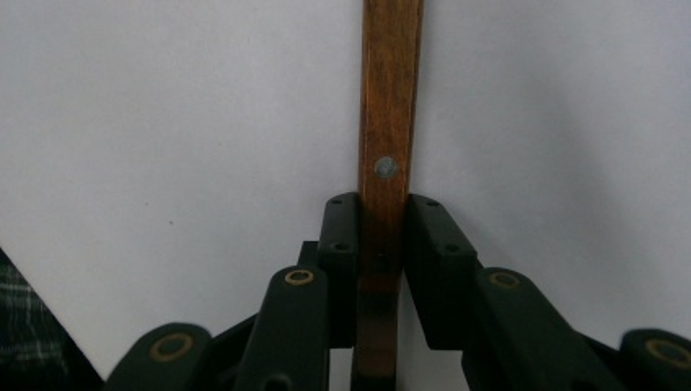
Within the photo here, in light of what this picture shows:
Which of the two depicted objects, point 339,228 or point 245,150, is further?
point 245,150

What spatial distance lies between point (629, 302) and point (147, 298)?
14.9 cm

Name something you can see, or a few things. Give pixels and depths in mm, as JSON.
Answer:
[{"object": "knife handle", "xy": [391, 123], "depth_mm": 81}]

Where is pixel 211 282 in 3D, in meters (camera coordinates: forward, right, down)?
(0.110, -0.041, 0.027)

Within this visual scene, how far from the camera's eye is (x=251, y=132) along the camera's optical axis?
104 mm

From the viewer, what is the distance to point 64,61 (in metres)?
0.10

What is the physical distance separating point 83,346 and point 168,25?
10.4 centimetres

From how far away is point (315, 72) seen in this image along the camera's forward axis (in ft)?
0.33

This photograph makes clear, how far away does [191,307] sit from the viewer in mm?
111

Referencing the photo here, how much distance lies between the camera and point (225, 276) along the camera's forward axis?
0.11 meters

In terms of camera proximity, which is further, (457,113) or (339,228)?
(457,113)

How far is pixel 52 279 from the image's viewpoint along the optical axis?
111mm

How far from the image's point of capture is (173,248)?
109 millimetres

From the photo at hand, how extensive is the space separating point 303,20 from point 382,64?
0.04m

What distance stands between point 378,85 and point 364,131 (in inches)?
0.42

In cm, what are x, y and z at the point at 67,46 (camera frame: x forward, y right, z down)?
(10.2, -8.1, -4.4)

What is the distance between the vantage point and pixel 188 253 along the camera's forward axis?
10.9cm

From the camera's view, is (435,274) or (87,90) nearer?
(435,274)
